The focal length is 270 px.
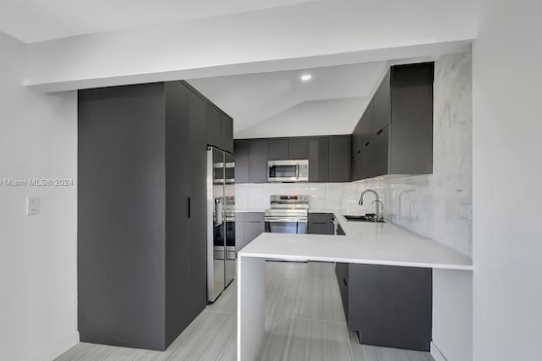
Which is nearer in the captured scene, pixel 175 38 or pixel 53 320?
pixel 175 38

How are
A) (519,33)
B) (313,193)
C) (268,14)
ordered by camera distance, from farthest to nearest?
(313,193), (268,14), (519,33)

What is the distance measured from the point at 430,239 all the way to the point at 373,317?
30.4 inches

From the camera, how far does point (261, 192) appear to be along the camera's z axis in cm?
531

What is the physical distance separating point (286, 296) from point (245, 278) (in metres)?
1.64

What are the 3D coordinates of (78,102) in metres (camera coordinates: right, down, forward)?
(-1.61, -0.65, 2.17)

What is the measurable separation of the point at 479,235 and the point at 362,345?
1405 mm

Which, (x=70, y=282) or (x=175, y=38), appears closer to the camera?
(x=175, y=38)

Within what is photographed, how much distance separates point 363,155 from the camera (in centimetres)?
332

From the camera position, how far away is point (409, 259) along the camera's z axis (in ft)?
4.98

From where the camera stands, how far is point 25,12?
1.49 m

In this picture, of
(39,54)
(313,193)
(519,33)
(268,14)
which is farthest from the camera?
(313,193)

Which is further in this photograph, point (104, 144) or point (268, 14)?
point (104, 144)

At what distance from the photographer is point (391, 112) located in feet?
6.74

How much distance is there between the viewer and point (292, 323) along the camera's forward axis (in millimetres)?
2520

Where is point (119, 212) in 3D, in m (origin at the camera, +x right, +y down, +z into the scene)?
(-1.23, 0.26, 2.11)

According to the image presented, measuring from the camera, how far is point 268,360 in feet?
6.45

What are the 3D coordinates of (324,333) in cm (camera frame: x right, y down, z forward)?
(47, 135, 237)

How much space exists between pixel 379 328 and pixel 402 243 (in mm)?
773

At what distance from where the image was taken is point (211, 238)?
2.87 m

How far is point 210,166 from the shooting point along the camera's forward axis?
289cm

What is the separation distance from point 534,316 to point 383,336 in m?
1.51

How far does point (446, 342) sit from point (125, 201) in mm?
2565
